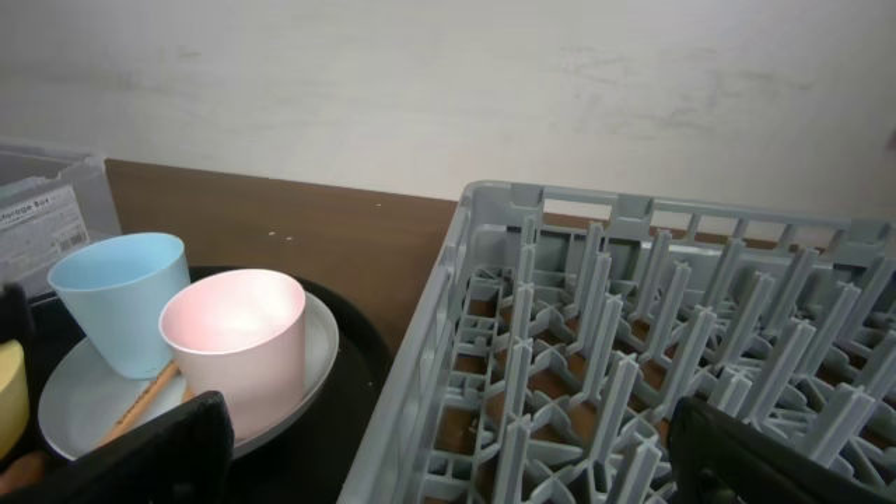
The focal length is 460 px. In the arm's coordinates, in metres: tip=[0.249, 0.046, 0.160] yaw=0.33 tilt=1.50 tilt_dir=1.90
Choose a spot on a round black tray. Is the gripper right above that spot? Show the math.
Round black tray: at (294, 471)
Spot straight below the gripper: below the picture
Offset right in the picture ~ -0.085 m
Offset up in the picture ~ 0.104 m
Picture right, in the arm's axes = (cos(yaw), sin(yaw)) = (cos(0.33), sin(0.33)) = (0.946, 0.324)
Picture up, in the arm's axes = (-sin(yaw), cos(yaw)) = (-0.324, 0.946)
Move = offset right * picture right + offset up * picture up = -0.085 * (0.946, 0.324) + 0.104 * (-0.324, 0.946) = (-0.114, 0.071) m
Target = tip + move = (0.249, 0.046) + (-0.114, 0.071) = (0.135, 0.117) m
Length of the move = sqrt((-0.114)**2 + 0.071**2) = 0.134 m
Lined up (within 0.02 m)? 0.134 >= 0.02, so no
